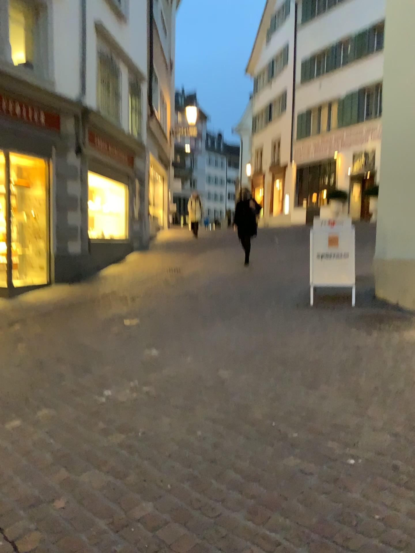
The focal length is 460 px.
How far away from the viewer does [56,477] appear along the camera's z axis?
7.36 ft

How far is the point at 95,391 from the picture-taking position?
3.35 m

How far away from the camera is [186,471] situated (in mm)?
2232

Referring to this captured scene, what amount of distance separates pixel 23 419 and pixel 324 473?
193 cm

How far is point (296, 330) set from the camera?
169 inches

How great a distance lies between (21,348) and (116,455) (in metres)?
2.46

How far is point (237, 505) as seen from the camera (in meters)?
1.93

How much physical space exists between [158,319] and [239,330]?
0.96 metres

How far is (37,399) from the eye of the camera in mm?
3273

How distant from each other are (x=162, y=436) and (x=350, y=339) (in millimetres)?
2143

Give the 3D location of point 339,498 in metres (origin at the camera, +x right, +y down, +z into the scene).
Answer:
(0.57, 0.97, 1.94)

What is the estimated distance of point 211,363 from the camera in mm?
3732

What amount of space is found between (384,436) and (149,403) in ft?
4.81

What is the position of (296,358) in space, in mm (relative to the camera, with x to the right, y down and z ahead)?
(732, 721, 3732)

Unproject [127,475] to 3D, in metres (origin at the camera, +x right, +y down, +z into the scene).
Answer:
(-0.39, 1.01, 2.24)

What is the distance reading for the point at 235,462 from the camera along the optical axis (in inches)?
89.2

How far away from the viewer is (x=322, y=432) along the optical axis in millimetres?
2502
